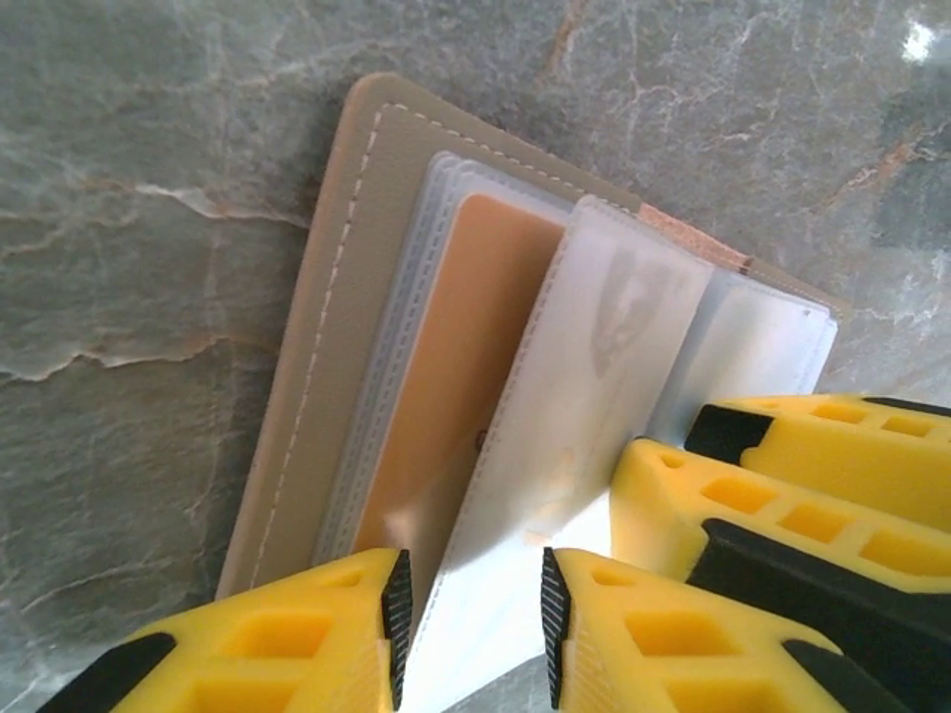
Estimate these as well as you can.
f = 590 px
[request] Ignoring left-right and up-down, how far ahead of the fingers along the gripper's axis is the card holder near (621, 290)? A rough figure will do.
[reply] About 3 cm, forward only.
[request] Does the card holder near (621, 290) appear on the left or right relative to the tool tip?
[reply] The answer is right.
